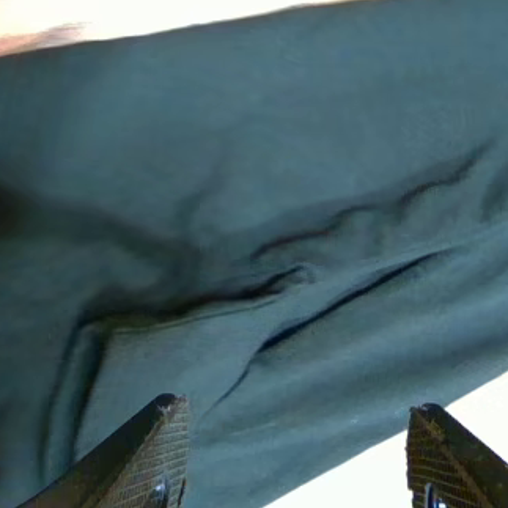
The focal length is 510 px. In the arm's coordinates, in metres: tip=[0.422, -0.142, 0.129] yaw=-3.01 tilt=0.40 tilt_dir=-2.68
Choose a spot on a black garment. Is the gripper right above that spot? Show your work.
Black garment: pixel (285, 214)
Where the gripper would land: (181, 227)
Offset right in the picture ≈ 0.046 m
Offset up in the picture ≈ 0.001 m
Picture right, in the arm's axes = (cos(yaw), sin(yaw)) = (cos(-3.01), sin(-3.01)) = (-0.991, -0.131)
Picture up, in the arm's axes = (-sin(yaw), cos(yaw)) = (0.131, -0.991)
Move = offset right · picture right + offset up · picture up = 0.046 · (-0.991, -0.131) + 0.001 · (0.131, -0.991) = (-0.045, -0.007) m
New position = tip + move = (0.422, -0.142) + (-0.045, -0.007) = (0.377, -0.149) m
Distance to move = √((-0.045)² + (-0.007)²) = 0.046 m
Lined up (within 0.02 m)? 0.046 ≥ 0.02, so no
